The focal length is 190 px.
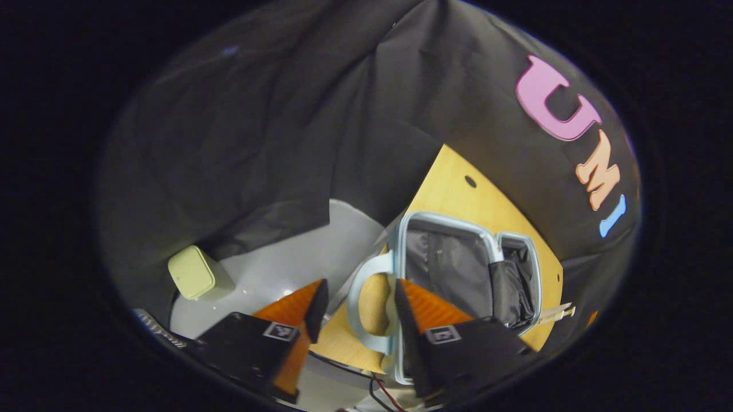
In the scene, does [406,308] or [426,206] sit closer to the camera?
[406,308]

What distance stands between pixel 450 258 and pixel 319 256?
28.52 inches

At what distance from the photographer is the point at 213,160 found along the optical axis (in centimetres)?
34.3

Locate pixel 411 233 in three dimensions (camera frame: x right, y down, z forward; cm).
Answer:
(6.9, 4.1, 26.9)

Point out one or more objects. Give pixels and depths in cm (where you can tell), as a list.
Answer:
- grey floor [275, 269]: 74.9 cm
- pale-green box [194, 273]
- suitcase [464, 269]: 25.1 cm

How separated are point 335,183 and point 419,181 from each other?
41.4 cm

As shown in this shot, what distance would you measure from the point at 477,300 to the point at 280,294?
2.619 ft

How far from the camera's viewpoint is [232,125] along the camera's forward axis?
31.6 cm

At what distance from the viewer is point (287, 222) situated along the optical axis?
78.5cm

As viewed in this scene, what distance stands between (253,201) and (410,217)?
586 mm

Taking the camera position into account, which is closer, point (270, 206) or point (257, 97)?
point (257, 97)

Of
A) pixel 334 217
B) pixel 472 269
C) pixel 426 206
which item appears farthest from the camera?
pixel 334 217

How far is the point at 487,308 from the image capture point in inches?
8.12

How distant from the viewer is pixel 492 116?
0.404 metres

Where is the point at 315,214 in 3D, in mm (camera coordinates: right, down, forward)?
(-245, 28, 876)

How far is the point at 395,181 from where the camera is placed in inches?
29.61

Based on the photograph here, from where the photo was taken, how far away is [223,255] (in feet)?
2.050

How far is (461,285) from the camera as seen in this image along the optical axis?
23.3cm
